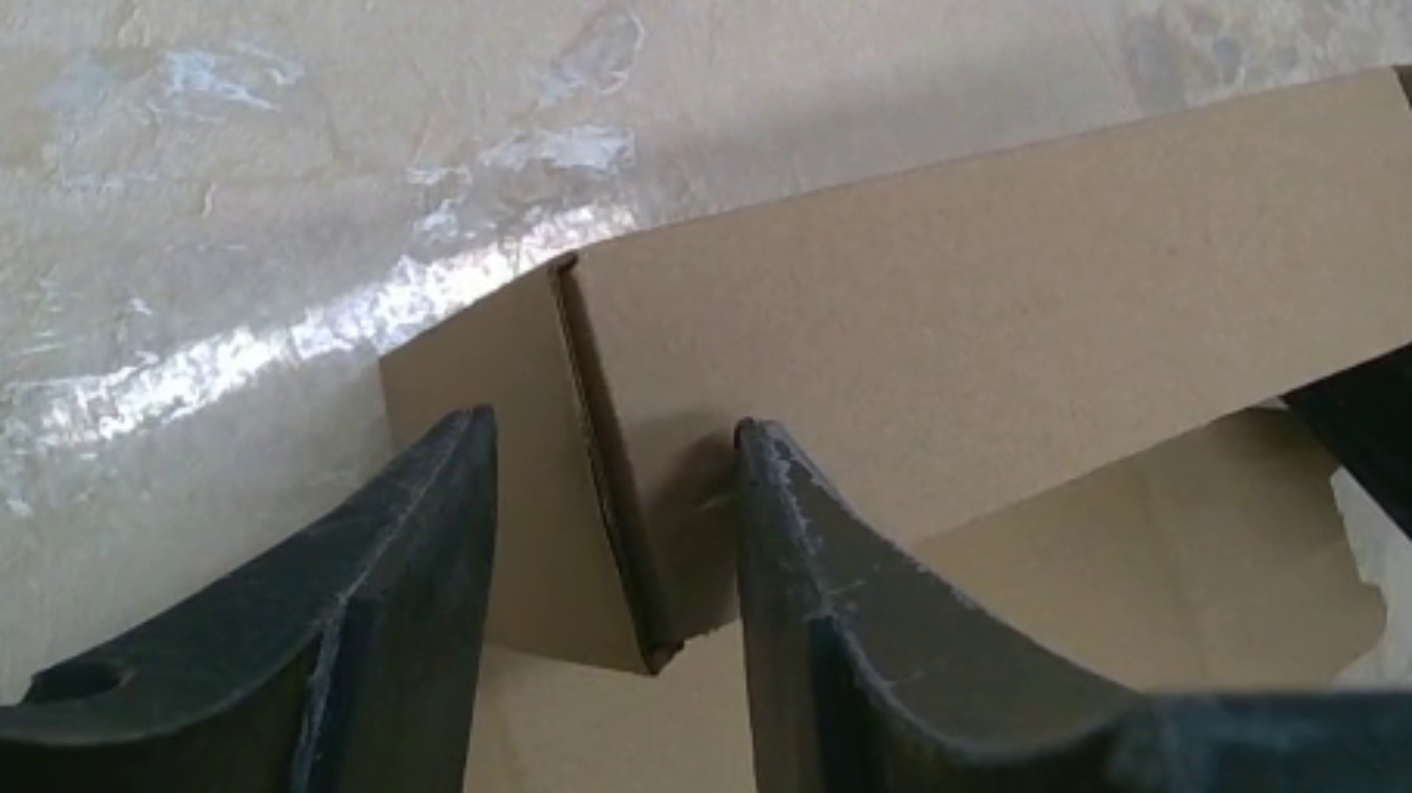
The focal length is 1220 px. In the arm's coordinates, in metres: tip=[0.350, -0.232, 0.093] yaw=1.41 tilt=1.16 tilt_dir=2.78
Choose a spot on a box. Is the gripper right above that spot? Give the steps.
Box: at (1021, 349)
Where the gripper would land: (612, 443)
Error right in the image ≈ 0.060 m
Error up in the image ≈ 0.016 m
Image right, in the arm's axes = (cos(yaw), sin(yaw)) = (cos(1.41), sin(1.41)) = (0.160, 0.987)
Image up, in the arm's axes = (-sin(yaw), cos(yaw)) = (-0.987, 0.160)
Move = error right · image right + error up · image up = 0.060 · (0.160, 0.987) + 0.016 · (-0.987, 0.160) = (-0.006, 0.062) m
Target = tip + move = (0.350, -0.232) + (-0.006, 0.062) = (0.344, -0.170) m
Length of the move = √((-0.006)² + 0.062²) = 0.062 m
Lined up (within 0.02 m)? 0.062 ≥ 0.02, so no
